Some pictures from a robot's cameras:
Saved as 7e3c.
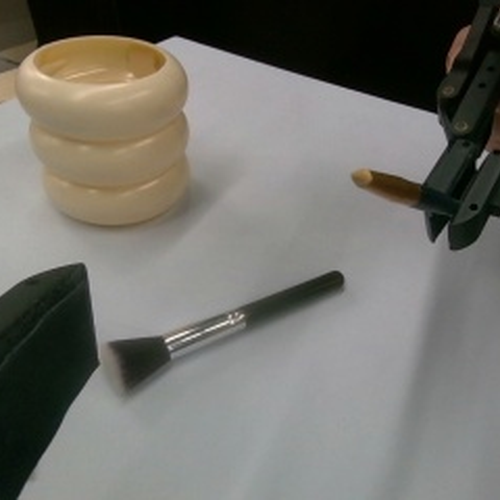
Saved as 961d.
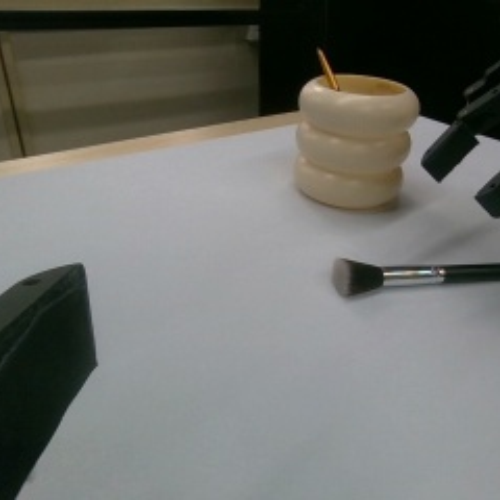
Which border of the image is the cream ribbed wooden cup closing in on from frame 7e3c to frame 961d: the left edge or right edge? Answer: right edge
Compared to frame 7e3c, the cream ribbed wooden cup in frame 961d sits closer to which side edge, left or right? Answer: right
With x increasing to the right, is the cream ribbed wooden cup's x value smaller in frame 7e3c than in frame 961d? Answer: yes
